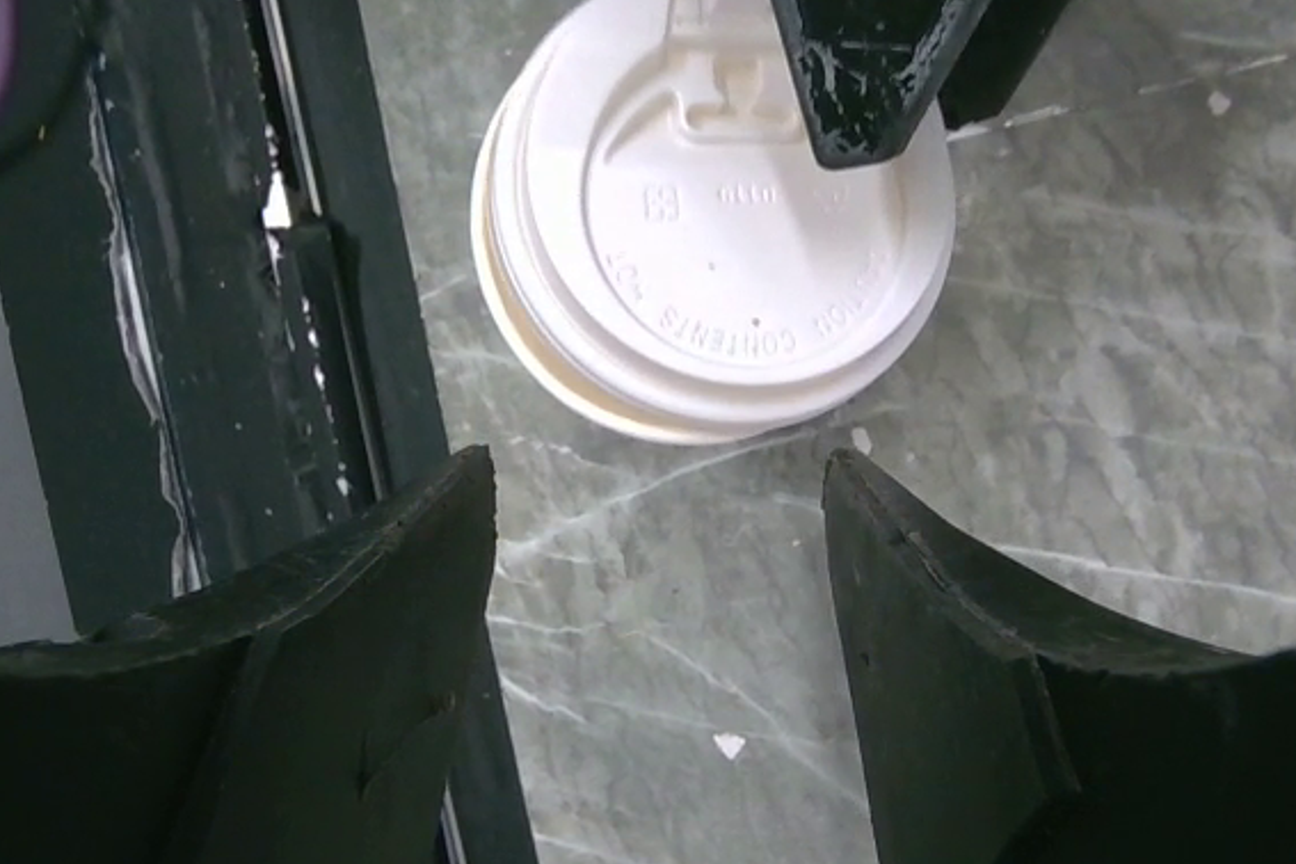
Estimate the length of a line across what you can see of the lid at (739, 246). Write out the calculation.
Actual span ≈ 8.5 cm
Edges: (523, 71), (889, 367)
Apparent span = √((889 - 523)² + (367 - 71)²) = 471 px
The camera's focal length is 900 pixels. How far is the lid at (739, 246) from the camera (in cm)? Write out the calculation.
Depth = focal length · actual span / apparent span = 900 · 8.5 / 471 = 16.2 cm
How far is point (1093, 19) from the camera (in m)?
0.265
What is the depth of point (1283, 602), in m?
0.259
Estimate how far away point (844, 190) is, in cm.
16.3
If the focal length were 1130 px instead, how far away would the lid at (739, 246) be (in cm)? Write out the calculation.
Depth = focal length · actual span / apparent span = 1130 · 8.5 / 471 = 20.4 cm
